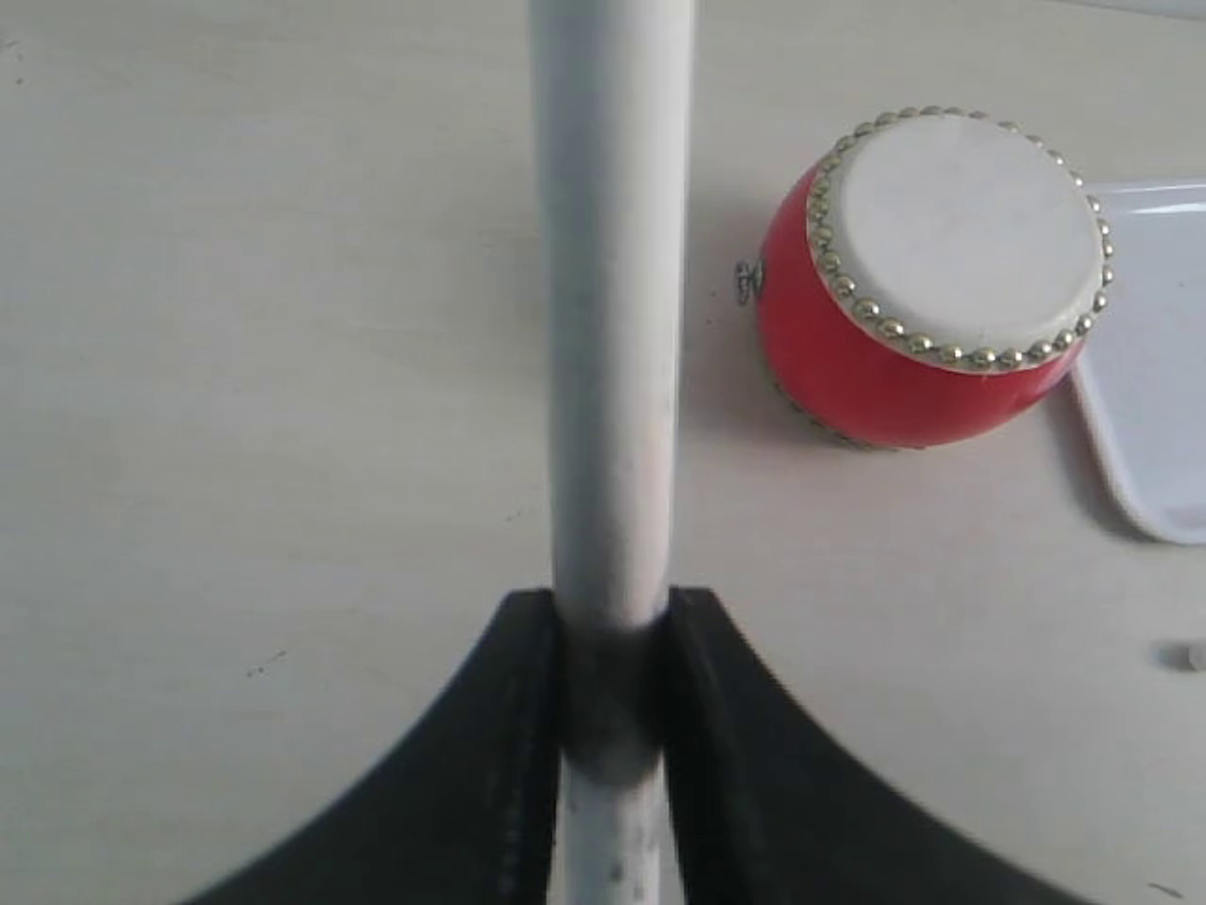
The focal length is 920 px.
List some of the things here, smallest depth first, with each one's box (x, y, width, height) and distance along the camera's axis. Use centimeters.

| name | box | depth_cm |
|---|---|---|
| red toy drum | [739, 107, 375, 340] | 35.5 |
| small white object | [831, 115, 273, 234] | 36.4 |
| small white object | [1185, 641, 21, 30] | 41.3 |
| white plastic tray | [1074, 181, 132, 362] | 46.5 |

